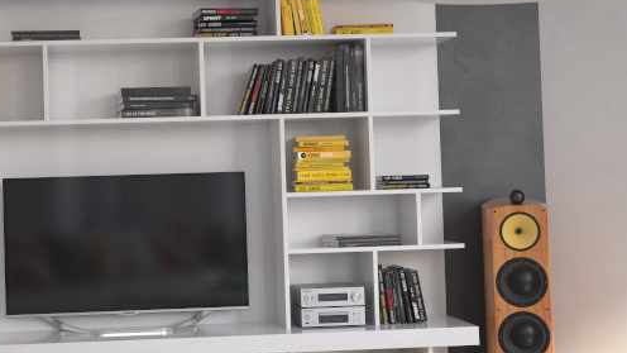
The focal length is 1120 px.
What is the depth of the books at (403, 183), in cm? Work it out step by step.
Edges: (376, 184), (430, 183)
True size ≈ 24.6 cm
Size in pixels = √((430 − 376)² + (184 − 183)²) = 54 px
Depth = focal length × true size / size in pixels = 1120 × 24.6 / 54 = 510.2 cm
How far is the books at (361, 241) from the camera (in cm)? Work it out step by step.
Edges: (321, 241), (401, 238)
True size ≈ 36.8 cm
Size in pixels = √((401 − 321)² + (241 − 238)²) = 80 px
Depth = focal length × true size / size in pixels = 1120 × 36.8 / 80 = 515.2 cm
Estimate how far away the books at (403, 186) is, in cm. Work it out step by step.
Edges: (375, 186), (430, 184)
True size ≈ 24.9 cm
Size in pixels = √((430 − 375)² + (186 − 184)²) = 55 px
Depth = focal length × true size / size in pixels = 1120 × 24.9 / 55 = 507.1 cm
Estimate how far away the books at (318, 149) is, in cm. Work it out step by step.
Edges: (292, 149), (350, 148)
True size ≈ 26.8 cm
Size in pixels = √((350 − 292)² + (149 − 148)²) = 58 px
Depth = focal length × true size / size in pixels = 1120 × 26.8 / 58 = 517.5 cm
